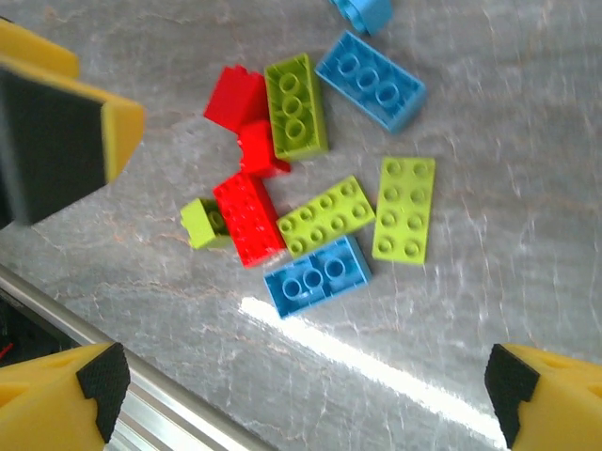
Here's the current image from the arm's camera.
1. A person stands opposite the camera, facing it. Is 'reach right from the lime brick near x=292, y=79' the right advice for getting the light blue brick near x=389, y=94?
no
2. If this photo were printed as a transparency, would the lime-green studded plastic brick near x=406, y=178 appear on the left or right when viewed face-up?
right
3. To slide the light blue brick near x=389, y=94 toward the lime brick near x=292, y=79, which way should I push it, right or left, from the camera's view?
left
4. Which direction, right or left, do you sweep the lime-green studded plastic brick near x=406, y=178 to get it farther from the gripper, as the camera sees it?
right
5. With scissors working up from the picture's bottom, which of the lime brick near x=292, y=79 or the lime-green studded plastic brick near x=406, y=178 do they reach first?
the lime-green studded plastic brick
